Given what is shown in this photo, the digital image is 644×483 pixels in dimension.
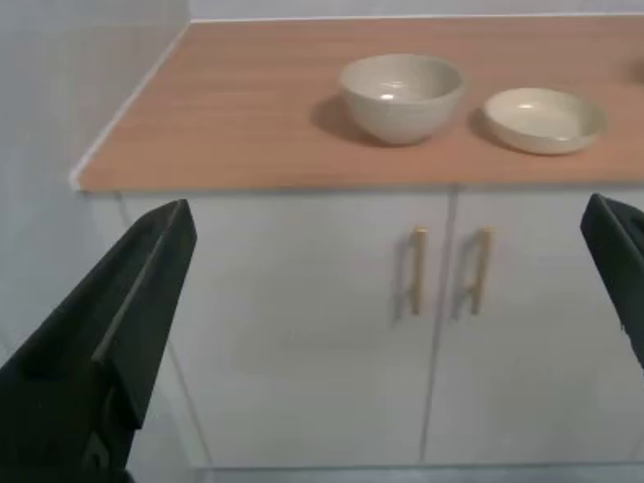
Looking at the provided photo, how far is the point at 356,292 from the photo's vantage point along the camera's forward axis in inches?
27.15

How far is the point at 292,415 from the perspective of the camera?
2.843 feet

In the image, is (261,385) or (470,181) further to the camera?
(261,385)

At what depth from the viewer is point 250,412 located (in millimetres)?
860

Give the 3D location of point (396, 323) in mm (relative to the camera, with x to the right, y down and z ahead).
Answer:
(103, 112, 727)

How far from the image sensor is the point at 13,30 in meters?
0.473

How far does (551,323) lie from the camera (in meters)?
0.717

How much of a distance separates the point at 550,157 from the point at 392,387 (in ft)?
1.405

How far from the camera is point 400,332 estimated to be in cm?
73.7

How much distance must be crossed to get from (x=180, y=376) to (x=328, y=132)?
43.6 cm

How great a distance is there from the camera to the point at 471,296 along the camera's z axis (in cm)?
69.1

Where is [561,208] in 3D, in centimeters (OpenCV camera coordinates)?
(27.5, -3.9, 59.5)

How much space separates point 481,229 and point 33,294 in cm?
47.4

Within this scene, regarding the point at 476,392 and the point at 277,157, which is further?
the point at 476,392

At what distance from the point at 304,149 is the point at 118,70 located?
0.268m

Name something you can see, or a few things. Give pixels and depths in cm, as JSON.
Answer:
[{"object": "cabinets", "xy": [322, 314], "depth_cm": 71.7}]

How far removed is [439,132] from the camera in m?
0.612
